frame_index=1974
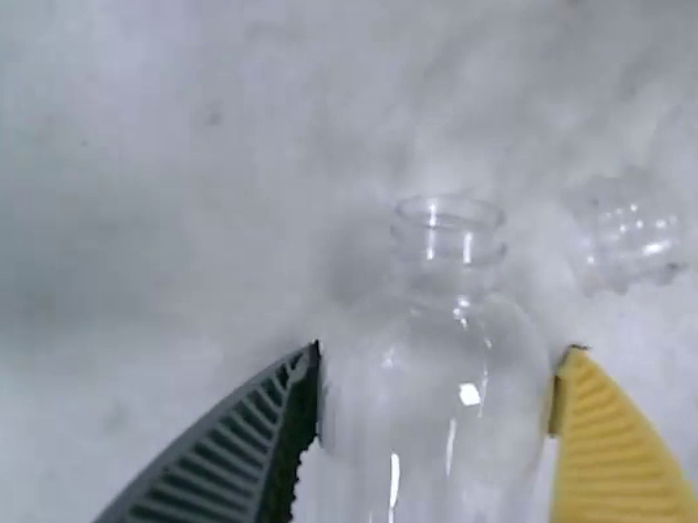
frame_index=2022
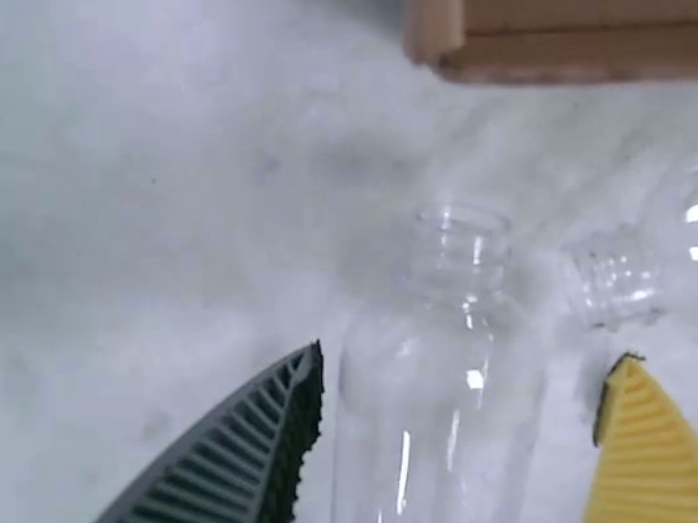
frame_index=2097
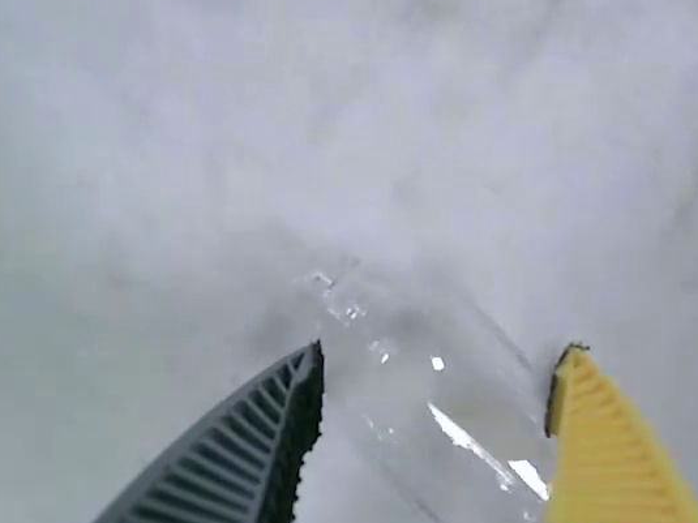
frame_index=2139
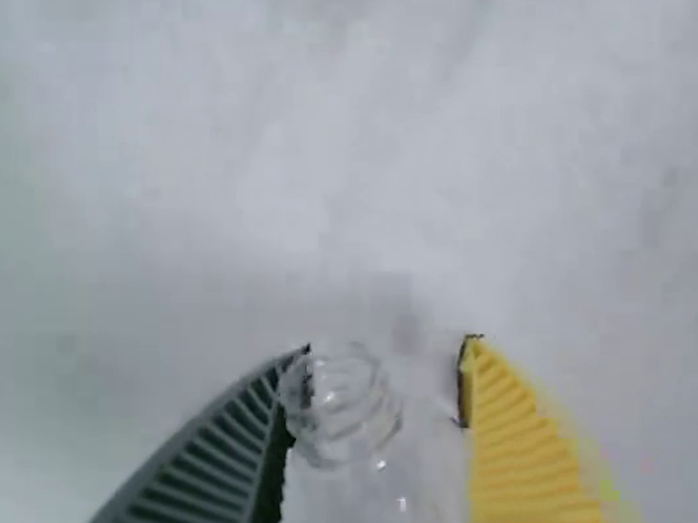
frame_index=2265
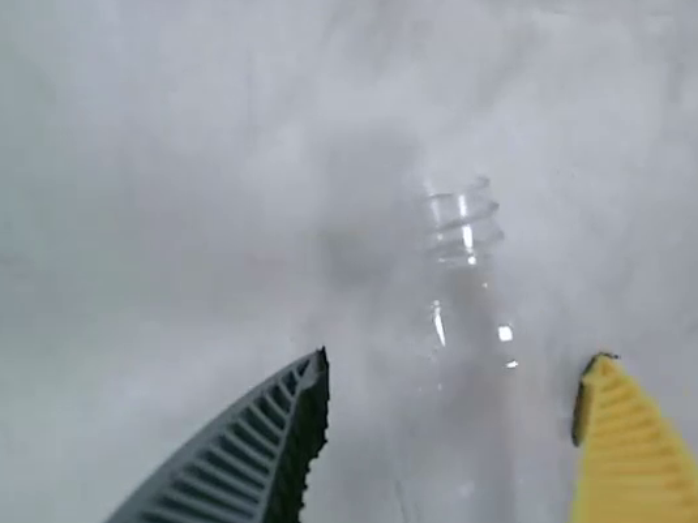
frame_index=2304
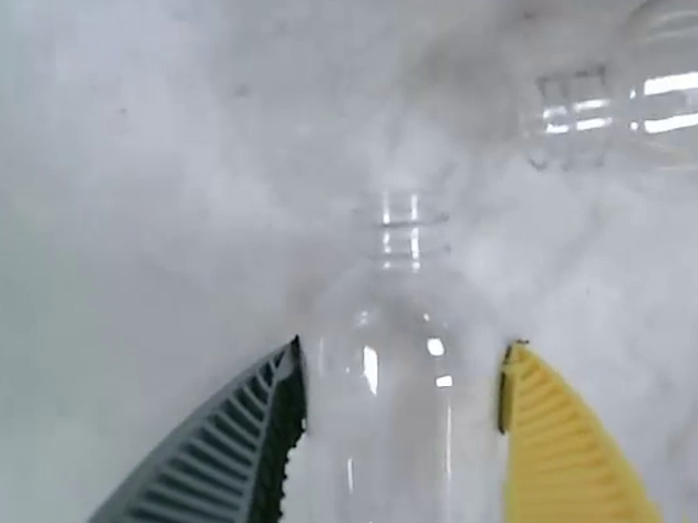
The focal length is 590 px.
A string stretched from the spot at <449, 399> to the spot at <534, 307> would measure 1.2 inches.
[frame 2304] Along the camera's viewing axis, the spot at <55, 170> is 5.4 inches out.
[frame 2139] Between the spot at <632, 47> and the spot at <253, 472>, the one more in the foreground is the spot at <253, 472>.
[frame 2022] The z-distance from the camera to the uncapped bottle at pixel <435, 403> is 5.4 inches.
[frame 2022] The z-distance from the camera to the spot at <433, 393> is 5.4 inches.
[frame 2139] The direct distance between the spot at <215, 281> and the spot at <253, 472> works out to 2.1 inches.
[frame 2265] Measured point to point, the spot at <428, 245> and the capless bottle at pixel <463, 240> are 0.4 inches apart.
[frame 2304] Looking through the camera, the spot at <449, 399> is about 5.4 inches away.
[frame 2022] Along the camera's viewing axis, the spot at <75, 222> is 5.3 inches out.
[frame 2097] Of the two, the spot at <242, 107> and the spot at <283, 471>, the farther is the spot at <242, 107>.
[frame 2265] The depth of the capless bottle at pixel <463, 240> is 5.8 inches.
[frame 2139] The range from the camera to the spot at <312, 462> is 5.6 inches.
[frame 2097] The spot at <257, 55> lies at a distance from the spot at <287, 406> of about 3.2 inches.
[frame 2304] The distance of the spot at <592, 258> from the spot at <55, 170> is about 4.9 inches.
